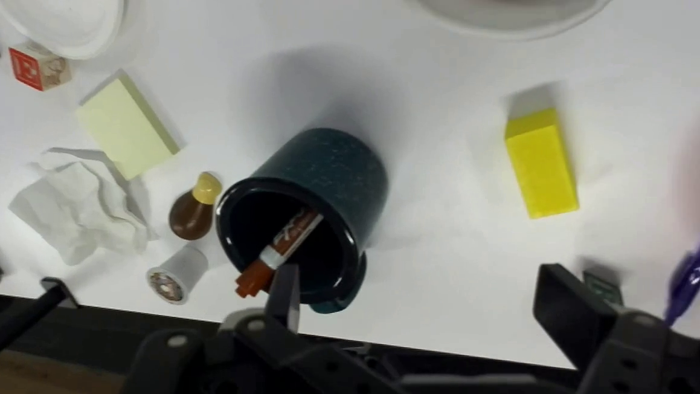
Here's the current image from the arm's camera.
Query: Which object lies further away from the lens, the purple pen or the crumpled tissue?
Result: The crumpled tissue.
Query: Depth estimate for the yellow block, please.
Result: About 0.266 m.
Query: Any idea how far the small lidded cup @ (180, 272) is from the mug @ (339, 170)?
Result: About 0.236 m.
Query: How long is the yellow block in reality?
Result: About 0.064 m.
